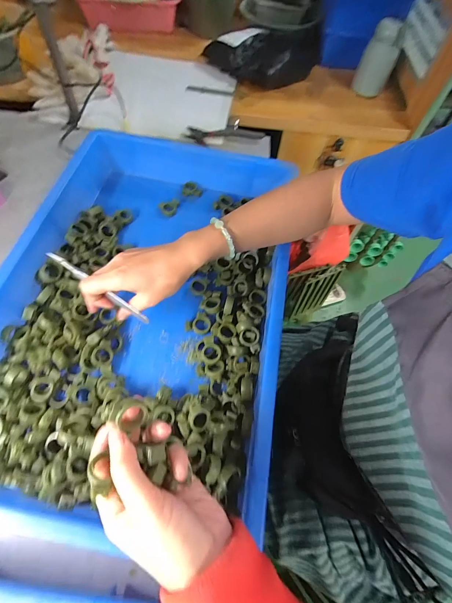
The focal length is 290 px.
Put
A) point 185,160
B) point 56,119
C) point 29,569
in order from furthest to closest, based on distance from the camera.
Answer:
point 56,119
point 185,160
point 29,569

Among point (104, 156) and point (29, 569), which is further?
point (104, 156)

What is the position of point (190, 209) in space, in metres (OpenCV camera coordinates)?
(-0.065, -0.171, 0.541)

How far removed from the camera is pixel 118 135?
1.658 ft

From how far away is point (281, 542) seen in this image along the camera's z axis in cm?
42.6

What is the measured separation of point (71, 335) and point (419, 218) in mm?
424

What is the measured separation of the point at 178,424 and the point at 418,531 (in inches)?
10.36

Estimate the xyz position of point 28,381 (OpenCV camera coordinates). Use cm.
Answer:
(-25.0, 10.1, 36.8)

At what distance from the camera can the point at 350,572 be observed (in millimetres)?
413

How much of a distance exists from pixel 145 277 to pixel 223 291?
147 mm

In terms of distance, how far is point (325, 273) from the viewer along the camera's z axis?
101.2 cm

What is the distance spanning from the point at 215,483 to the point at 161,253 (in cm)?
25.0

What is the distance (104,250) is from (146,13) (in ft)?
2.754

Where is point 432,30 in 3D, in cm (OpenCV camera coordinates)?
(48.8, -64.2, 69.1)

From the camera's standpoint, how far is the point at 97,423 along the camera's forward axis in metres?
0.331

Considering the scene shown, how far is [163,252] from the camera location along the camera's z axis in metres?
0.333

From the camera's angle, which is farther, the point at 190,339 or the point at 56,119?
the point at 56,119

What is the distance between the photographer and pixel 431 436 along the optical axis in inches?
9.09

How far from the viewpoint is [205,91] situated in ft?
2.465

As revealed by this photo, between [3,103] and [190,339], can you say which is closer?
[190,339]

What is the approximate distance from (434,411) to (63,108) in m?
0.874

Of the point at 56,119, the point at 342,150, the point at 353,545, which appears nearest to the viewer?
the point at 353,545

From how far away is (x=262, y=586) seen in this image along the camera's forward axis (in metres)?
0.209
